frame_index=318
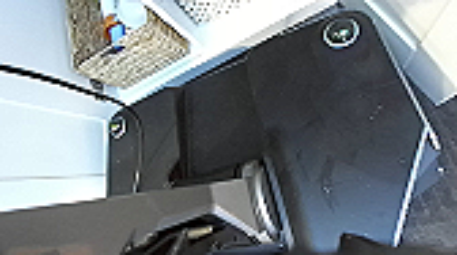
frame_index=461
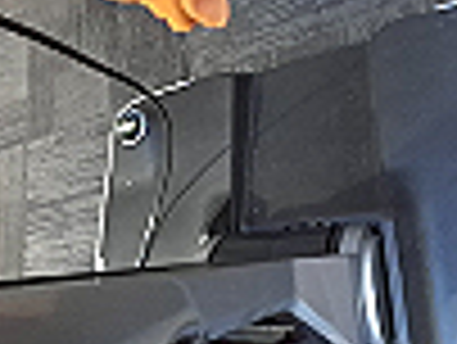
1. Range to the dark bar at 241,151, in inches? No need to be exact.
21 inches
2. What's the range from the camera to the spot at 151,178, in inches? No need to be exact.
23 inches
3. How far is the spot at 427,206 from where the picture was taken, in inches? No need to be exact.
15 inches
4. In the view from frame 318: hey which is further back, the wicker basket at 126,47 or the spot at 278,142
the wicker basket at 126,47
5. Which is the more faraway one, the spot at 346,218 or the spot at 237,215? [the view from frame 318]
the spot at 346,218
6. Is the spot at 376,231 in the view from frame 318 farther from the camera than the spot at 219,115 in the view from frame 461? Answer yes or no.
no
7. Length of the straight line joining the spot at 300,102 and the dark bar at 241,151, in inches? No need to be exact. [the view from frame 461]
4 inches
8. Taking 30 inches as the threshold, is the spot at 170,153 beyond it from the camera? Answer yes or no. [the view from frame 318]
no
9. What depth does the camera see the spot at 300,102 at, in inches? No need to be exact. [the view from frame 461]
21 inches
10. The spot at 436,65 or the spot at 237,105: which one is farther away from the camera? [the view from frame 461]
the spot at 237,105
